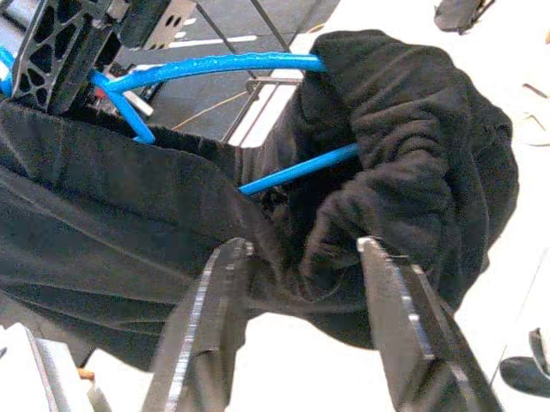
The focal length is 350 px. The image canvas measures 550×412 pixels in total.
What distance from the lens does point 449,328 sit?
0.072m

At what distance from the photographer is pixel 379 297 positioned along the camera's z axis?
0.094m

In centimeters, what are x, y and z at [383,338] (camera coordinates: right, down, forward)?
(2.6, 3.5, 9.0)

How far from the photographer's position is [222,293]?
79 millimetres

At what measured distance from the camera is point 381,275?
9.3 centimetres

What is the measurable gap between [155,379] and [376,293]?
5.9cm

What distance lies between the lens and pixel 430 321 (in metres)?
0.073

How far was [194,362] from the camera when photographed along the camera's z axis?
2.60 inches

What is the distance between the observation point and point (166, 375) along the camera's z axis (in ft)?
0.210

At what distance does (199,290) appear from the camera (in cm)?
7.9

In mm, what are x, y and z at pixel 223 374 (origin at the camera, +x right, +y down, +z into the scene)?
(-12, 36, 73)

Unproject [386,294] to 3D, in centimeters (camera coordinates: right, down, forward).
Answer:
(2.6, 2.3, 8.8)

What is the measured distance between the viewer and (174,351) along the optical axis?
67 mm
